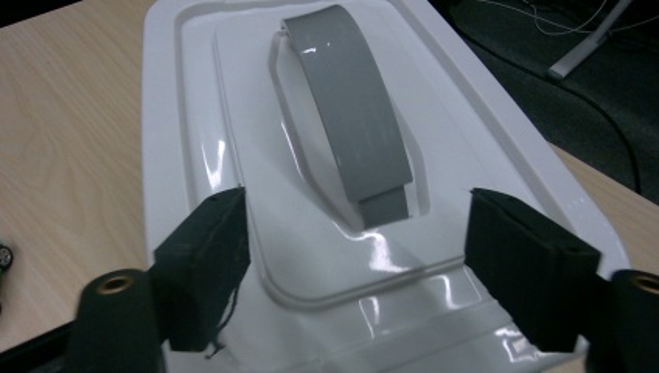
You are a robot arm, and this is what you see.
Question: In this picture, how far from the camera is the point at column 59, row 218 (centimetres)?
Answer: About 25.9 cm.

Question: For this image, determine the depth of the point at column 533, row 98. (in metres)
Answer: About 1.327 m.

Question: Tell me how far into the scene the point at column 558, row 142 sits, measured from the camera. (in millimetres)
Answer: About 1209 mm.

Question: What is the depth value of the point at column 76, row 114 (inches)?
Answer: About 12.4 in.

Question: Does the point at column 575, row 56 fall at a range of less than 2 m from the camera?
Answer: Yes.

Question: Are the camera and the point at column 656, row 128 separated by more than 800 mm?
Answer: Yes.

